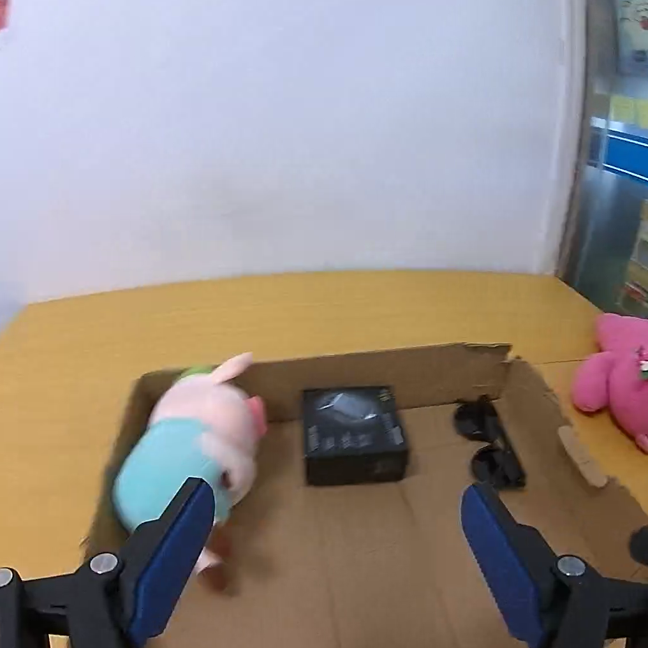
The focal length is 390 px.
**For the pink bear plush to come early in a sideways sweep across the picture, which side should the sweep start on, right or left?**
right

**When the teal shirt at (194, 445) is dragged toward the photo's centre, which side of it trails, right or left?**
left

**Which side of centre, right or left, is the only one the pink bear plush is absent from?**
left

